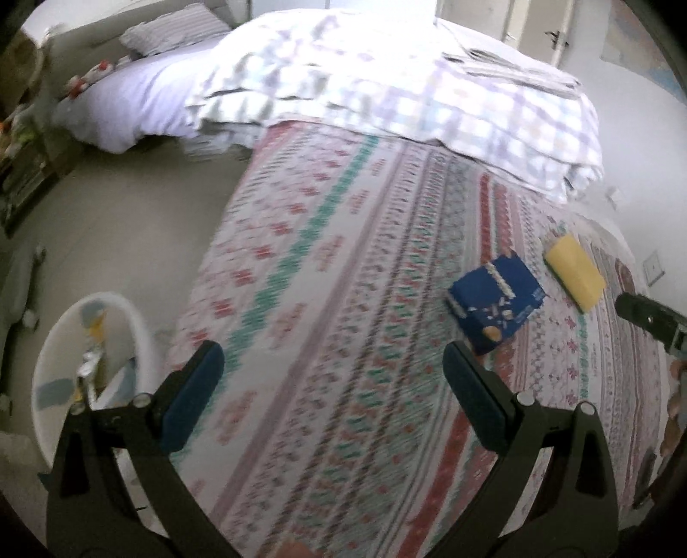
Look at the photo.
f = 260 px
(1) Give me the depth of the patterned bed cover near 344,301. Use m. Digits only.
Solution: 0.186
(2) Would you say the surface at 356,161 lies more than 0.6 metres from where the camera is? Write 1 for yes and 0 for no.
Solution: 0
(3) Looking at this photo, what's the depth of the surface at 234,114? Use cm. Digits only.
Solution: 33.7
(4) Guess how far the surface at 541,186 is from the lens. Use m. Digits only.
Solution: 0.268
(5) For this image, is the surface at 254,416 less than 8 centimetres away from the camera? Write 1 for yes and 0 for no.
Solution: 0
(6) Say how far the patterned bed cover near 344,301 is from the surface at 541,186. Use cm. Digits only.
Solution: 32.3
